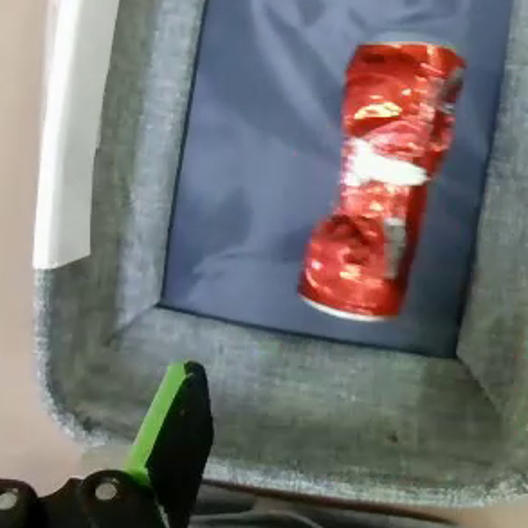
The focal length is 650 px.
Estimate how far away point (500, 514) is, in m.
0.352
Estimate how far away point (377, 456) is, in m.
0.280
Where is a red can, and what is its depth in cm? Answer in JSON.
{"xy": [402, 80], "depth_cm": 29.0}
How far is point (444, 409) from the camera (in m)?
0.317
